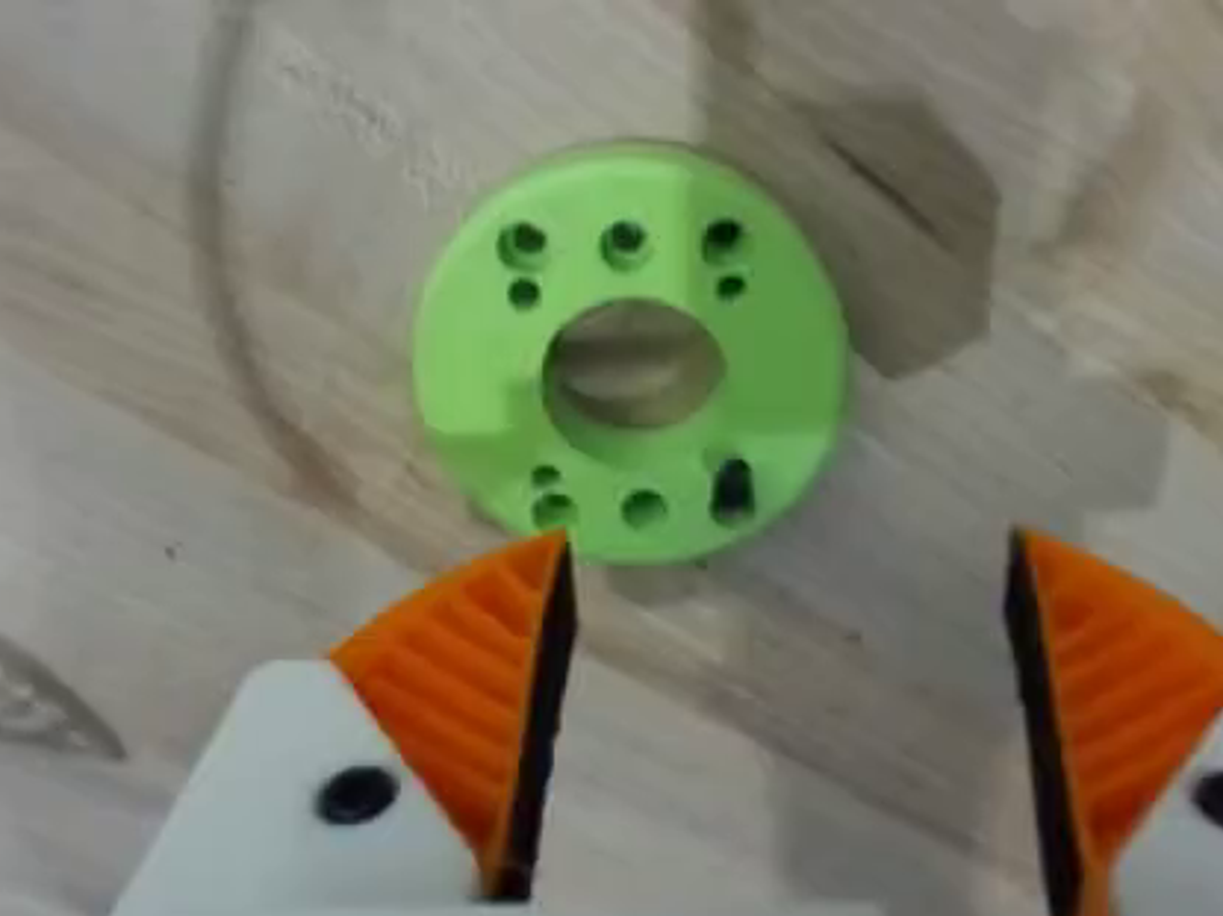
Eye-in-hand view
Is the width of the green disc above 4 cm?
Answer:
yes
checking depth order, the green disc or the small dark screw near (1221, 790) nearer the camera? Use a full sentence.
Answer:
Between the small dark screw near (1221, 790) and the green disc, the nearer to the camera turns out to be the small dark screw.
